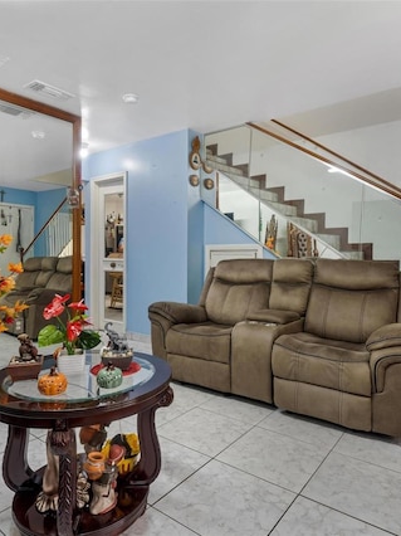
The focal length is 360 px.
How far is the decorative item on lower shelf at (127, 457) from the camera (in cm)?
164.1
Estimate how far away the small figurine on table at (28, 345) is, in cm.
159.5
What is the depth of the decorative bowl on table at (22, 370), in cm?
152.6
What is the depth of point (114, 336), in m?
1.645
